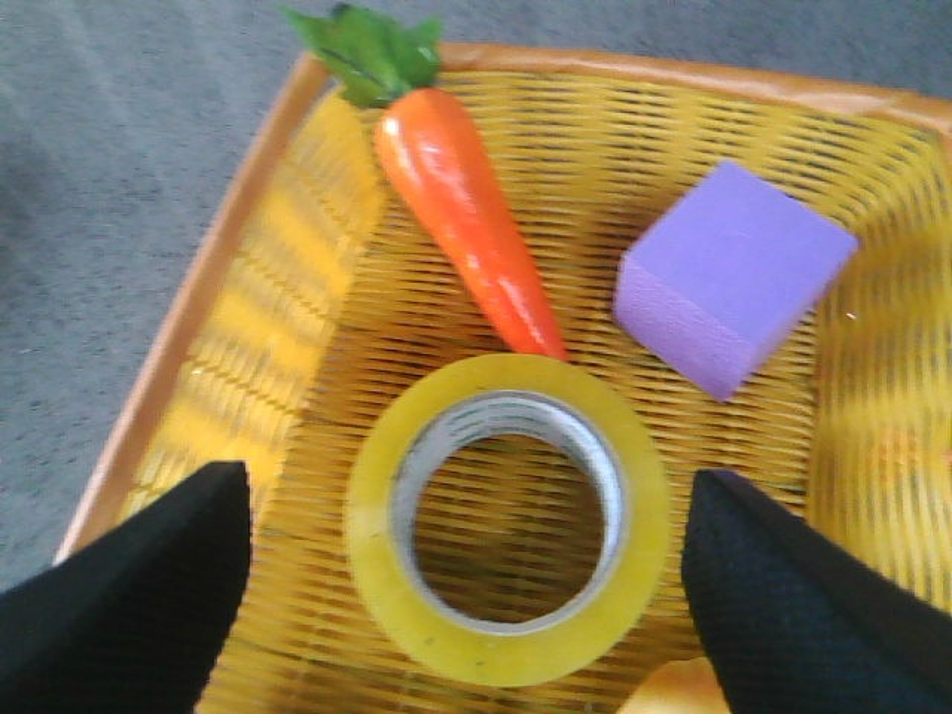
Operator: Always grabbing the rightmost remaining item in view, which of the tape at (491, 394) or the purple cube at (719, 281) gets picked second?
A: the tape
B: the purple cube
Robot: A
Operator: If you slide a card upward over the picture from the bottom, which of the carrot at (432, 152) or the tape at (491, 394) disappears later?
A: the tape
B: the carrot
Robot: B
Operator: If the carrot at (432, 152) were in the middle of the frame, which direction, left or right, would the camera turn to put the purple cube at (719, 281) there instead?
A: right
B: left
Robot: A
